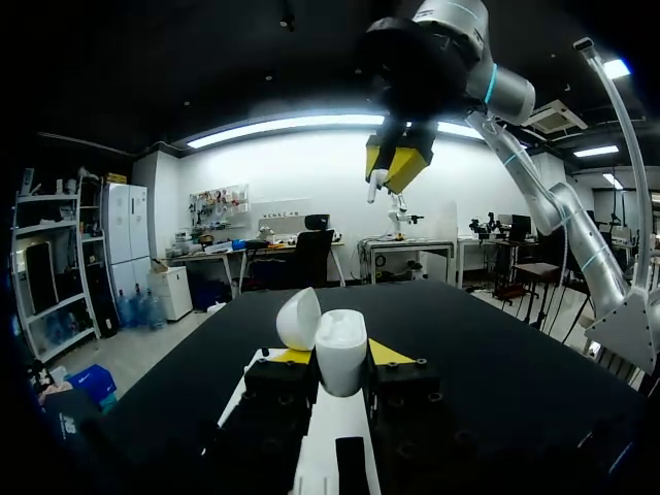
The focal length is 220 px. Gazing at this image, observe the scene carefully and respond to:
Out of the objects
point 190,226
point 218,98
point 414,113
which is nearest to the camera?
point 414,113

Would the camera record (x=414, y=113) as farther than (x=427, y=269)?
No

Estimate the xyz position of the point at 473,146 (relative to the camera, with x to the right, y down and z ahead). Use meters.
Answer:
(2.311, -2.027, 3.027)

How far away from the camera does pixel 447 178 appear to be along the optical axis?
305.7 centimetres

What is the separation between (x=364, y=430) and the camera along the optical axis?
0.531ft

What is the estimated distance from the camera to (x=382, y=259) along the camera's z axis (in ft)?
9.482

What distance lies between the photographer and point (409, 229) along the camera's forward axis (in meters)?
3.100

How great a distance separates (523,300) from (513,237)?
89.7cm

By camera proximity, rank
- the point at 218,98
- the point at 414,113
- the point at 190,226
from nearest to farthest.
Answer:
the point at 414,113 → the point at 218,98 → the point at 190,226

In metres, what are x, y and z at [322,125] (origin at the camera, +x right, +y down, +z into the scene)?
(-0.348, -2.043, 2.847)

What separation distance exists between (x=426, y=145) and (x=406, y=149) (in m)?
0.017

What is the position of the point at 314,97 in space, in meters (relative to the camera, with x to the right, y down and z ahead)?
(-0.433, -2.254, 2.388)

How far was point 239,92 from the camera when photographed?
86.92 inches

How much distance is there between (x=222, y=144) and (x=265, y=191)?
1.246 metres

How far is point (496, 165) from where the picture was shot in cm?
306.9

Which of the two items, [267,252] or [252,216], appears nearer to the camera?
[267,252]

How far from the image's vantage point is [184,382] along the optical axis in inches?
8.39

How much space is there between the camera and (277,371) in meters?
0.076

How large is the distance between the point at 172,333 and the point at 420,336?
2456 mm

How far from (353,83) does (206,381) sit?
11.383ft

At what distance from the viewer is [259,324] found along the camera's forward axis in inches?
17.00

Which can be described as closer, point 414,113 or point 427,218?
point 414,113

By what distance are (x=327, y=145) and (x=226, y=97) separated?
5.991 ft
